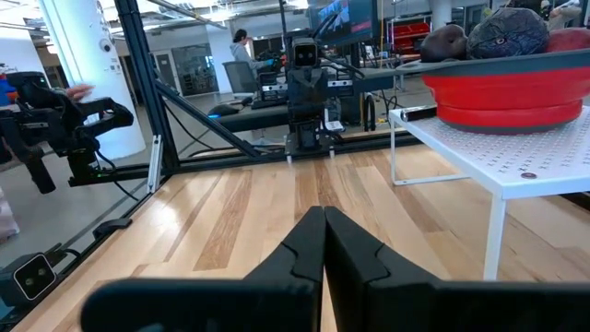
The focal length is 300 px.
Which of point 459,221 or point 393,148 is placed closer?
point 459,221

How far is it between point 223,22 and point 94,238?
3846 mm

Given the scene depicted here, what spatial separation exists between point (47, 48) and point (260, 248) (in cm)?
473.8

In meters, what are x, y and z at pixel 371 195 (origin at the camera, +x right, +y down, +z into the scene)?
(0.131, 0.048, 0.530)

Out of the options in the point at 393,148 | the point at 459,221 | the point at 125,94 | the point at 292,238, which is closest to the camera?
the point at 292,238

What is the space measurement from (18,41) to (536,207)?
16.318ft

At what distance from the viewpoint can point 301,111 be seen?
0.726 meters

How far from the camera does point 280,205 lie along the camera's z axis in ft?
1.766

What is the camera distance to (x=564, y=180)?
0.709 feet

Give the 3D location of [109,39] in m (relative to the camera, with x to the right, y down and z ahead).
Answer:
(-1.997, -1.370, 3.175)

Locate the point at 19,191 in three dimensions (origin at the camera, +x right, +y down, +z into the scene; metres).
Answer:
(-2.899, 0.248, 3.120)

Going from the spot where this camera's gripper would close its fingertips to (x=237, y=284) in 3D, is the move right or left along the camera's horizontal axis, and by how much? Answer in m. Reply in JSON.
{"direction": "left", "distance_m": 0.018}

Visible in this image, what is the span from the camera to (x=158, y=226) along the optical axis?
0.515 meters

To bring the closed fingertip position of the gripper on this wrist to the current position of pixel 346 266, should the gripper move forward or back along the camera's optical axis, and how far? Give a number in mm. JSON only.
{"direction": "back", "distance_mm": 36}

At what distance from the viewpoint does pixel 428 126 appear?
15.29 inches

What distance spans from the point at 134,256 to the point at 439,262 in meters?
0.415

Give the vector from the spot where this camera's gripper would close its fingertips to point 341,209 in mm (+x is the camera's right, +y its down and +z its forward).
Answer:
(63, 50, 384)

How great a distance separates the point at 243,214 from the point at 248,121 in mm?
639

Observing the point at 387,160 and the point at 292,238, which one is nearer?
the point at 292,238

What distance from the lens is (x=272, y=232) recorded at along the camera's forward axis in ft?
1.492

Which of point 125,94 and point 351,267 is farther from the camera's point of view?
point 125,94

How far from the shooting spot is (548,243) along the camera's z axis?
0.355 meters

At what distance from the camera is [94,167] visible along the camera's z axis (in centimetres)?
77.0

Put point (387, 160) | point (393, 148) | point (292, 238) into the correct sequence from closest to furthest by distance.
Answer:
point (292, 238) < point (393, 148) < point (387, 160)

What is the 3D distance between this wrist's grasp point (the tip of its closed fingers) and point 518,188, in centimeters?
18.8

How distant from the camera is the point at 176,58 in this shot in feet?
12.603

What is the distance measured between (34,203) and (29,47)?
210.5 cm
